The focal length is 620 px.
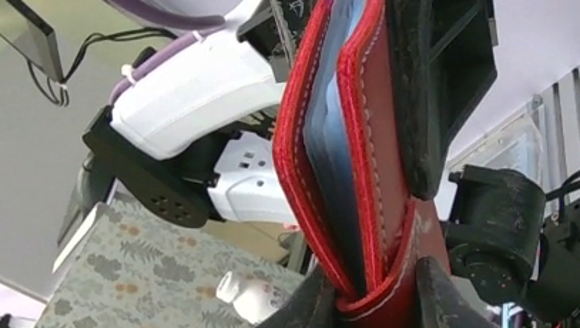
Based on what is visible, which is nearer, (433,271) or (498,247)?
(433,271)

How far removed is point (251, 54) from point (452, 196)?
0.192 metres

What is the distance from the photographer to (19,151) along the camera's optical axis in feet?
7.424

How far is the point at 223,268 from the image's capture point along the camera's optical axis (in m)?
2.415

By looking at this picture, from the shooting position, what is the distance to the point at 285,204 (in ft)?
1.607

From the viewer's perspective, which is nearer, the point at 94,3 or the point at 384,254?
the point at 384,254

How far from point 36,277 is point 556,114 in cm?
186.2

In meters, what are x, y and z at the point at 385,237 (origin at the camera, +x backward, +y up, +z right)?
(-0.118, -0.014, 0.019)

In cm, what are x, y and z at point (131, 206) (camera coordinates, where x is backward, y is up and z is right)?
(-243.2, -16.2, -58.3)

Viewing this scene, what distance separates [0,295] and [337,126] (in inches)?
127.77

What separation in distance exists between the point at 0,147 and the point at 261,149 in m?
1.982

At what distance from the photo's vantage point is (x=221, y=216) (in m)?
0.533

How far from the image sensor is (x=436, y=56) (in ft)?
0.609

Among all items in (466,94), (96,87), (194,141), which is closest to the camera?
(466,94)

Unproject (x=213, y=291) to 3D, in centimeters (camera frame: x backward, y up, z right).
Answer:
(-233.6, -47.6, -27.6)

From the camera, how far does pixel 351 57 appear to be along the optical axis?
0.115m

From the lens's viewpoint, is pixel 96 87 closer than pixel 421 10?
No

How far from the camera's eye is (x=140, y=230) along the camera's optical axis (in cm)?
238.4

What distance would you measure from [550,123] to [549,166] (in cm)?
6.8

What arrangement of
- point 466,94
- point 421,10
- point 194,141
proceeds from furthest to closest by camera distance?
point 194,141
point 466,94
point 421,10

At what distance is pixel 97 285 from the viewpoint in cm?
219.5

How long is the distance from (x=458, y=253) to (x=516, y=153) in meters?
0.302

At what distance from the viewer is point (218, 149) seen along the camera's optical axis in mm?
519
